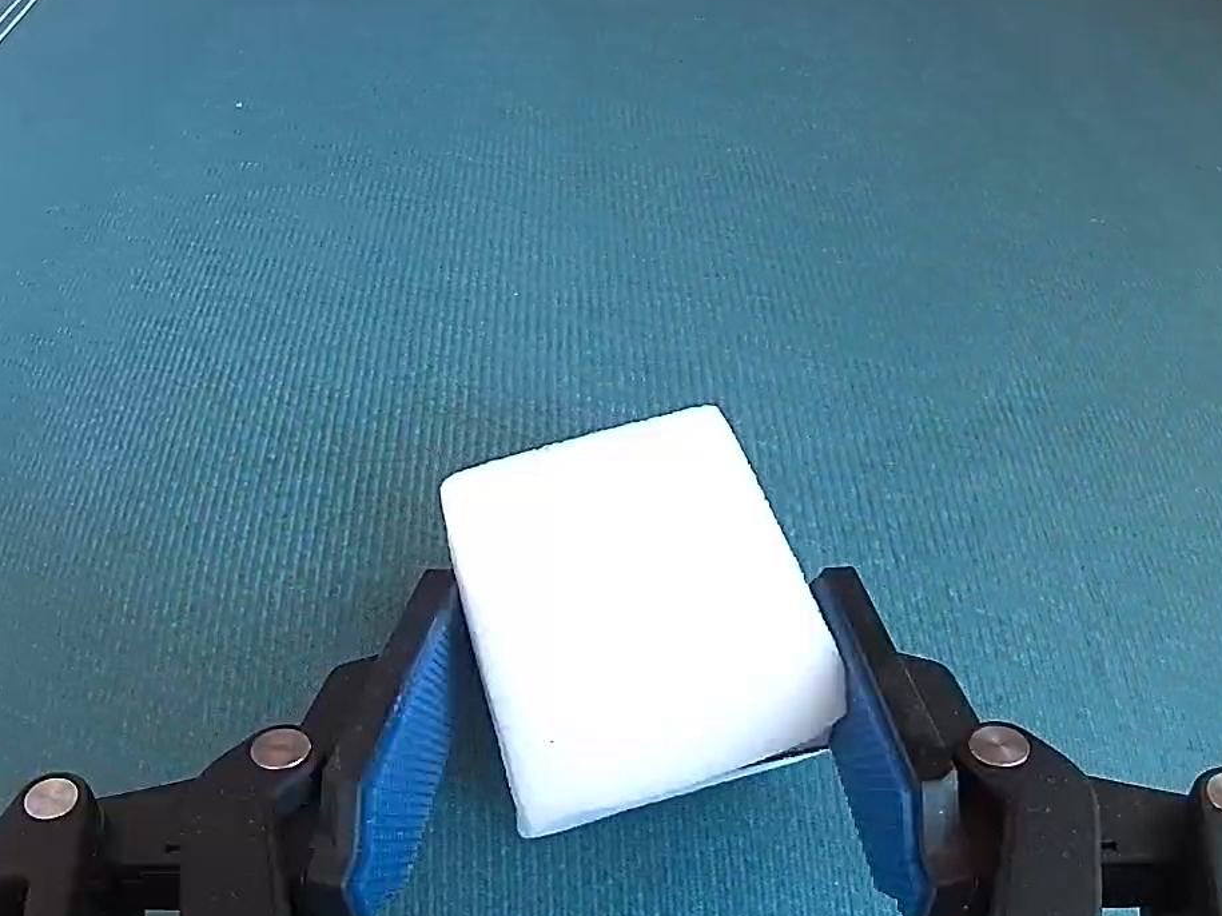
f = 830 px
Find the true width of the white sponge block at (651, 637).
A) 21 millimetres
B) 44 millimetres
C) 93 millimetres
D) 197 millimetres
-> B
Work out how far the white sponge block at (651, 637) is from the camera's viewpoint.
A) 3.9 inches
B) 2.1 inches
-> A
